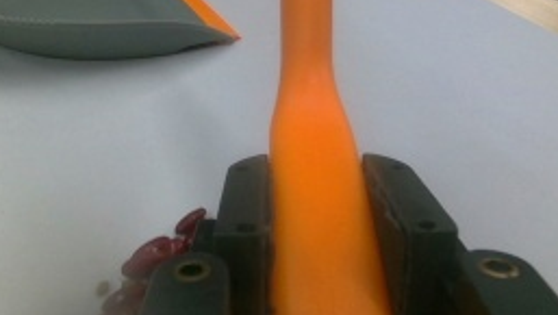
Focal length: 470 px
Q: Give the depth of the spot at (x=129, y=174) relative to the camera.
A: 19.5 cm
Q: What's farther from the viewpoint: the spot at (x=279, y=207) or the spot at (x=133, y=200)?
A: The spot at (x=133, y=200)
Q: If you measured straight from the spot at (x=133, y=200) to the spot at (x=174, y=133) with a ruler, what would you get?
A: 4.2 cm
